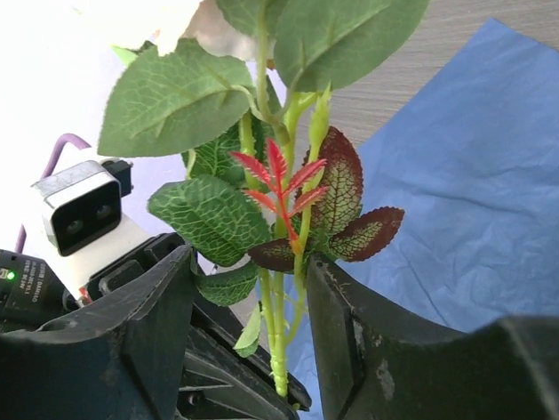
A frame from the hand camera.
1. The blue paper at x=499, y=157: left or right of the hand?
Right
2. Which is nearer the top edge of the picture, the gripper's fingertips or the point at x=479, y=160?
The point at x=479, y=160
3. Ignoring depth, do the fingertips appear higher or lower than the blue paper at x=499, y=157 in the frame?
Lower
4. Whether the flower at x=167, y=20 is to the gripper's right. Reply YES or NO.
NO
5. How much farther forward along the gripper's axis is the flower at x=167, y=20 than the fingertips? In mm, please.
21 millimetres
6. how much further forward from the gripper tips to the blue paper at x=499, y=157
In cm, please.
23.2 centimetres
